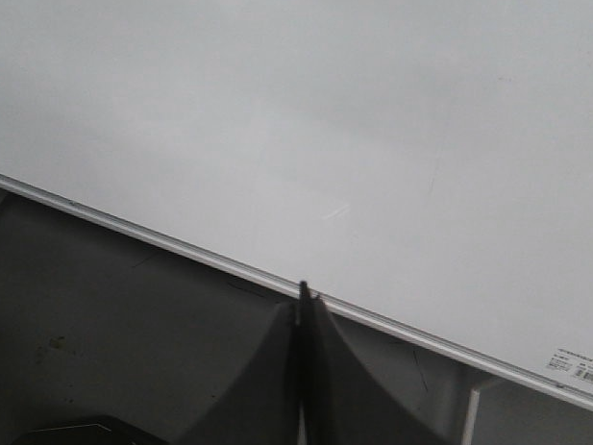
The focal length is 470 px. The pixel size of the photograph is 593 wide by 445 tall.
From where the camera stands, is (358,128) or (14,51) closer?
(358,128)

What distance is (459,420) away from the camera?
1.061 meters

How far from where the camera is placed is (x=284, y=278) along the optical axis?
0.488 m

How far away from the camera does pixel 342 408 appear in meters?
0.071

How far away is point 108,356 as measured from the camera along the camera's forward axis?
115.1 centimetres

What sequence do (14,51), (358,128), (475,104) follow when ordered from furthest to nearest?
(14,51)
(358,128)
(475,104)

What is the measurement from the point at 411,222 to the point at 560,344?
0.563ft

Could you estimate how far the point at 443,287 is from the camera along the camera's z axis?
436 millimetres

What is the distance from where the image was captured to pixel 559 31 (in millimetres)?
309

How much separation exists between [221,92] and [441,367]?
0.962 m

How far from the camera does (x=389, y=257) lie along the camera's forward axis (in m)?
0.438

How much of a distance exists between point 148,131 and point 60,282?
94.3cm

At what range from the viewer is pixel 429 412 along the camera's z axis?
1.122 meters

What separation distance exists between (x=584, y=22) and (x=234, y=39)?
0.248m

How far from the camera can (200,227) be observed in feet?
1.605

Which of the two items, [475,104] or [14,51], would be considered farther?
[14,51]

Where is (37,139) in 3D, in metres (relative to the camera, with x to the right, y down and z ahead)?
(-0.272, -0.087, 0.498)

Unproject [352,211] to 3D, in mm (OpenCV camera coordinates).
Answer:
(50, -10, 427)

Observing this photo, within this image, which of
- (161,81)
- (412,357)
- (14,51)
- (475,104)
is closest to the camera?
(475,104)

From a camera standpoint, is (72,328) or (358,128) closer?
(358,128)

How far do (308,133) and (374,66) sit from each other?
78 mm

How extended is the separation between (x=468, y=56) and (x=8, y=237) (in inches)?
51.88

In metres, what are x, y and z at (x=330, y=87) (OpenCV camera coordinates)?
(0.027, -0.108, 0.377)
